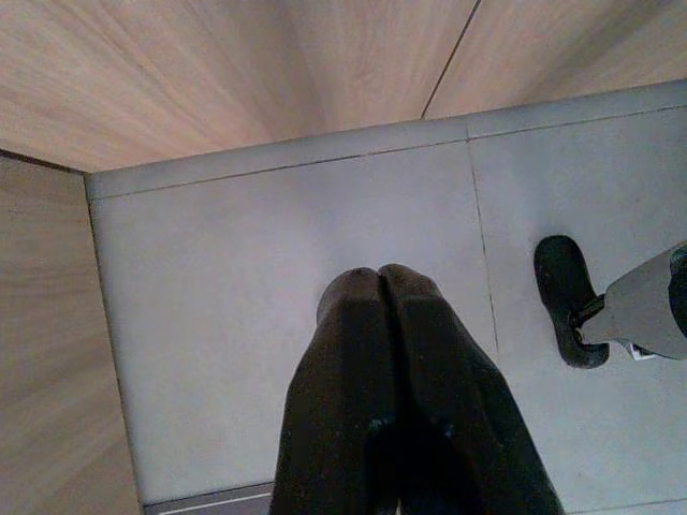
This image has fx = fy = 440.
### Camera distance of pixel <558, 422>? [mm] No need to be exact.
652

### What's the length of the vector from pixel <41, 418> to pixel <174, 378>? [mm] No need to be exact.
193

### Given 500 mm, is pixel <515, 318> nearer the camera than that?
No

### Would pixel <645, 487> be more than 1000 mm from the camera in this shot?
No

